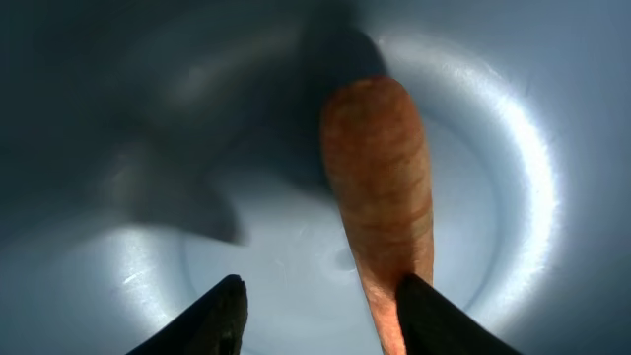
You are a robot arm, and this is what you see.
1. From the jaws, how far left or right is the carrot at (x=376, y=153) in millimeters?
About 15 mm right.
